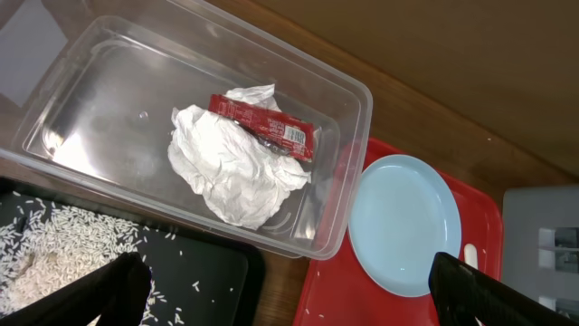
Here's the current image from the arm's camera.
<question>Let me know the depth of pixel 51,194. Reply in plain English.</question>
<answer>Depth: 27.6 cm.</answer>
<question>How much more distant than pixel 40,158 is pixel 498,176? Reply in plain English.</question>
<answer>About 21.7 cm.</answer>
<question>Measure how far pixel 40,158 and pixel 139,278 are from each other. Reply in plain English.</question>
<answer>They're about 27.3 cm apart.</answer>
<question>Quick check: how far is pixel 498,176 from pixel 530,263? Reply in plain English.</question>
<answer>~14.7 cm</answer>
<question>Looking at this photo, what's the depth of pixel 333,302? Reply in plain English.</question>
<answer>I'd say 34.9 cm.</answer>
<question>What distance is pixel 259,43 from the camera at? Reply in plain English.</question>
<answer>About 29.0 cm from the camera.</answer>
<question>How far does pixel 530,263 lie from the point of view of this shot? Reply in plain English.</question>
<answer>41.6 cm or so.</answer>
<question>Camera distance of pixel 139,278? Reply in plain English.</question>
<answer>Its depth is about 9.1 cm.</answer>
